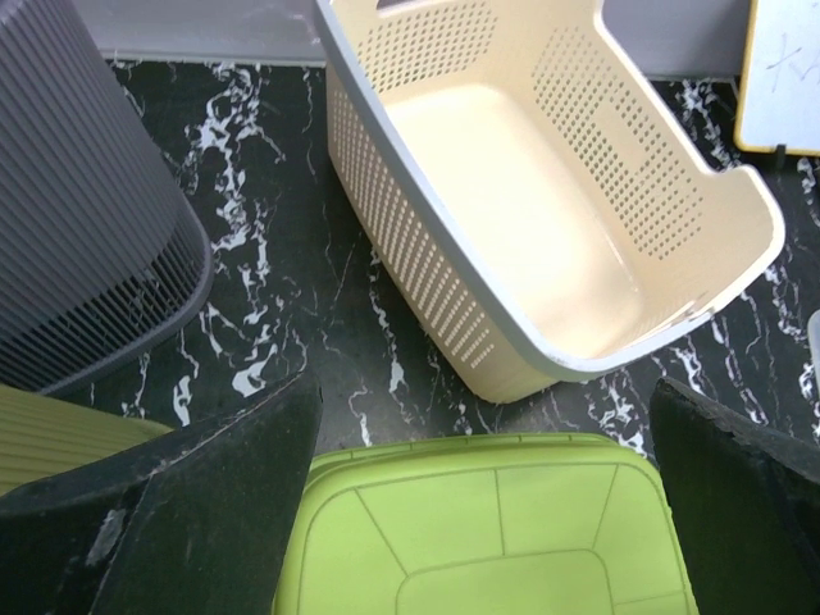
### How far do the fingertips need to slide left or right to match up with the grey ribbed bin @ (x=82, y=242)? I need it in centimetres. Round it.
From here, 24 centimetres to the left.

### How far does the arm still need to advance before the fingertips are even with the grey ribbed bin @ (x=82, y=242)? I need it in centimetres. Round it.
About 15 centimetres along the axis.

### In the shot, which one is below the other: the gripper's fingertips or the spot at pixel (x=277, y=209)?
In the shot, the gripper's fingertips are below the spot at pixel (x=277, y=209).

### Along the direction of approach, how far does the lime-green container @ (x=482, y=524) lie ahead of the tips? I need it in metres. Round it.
0.06 metres.

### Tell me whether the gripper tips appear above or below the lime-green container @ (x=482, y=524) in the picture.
The gripper tips appear above the lime-green container @ (x=482, y=524) in the picture.

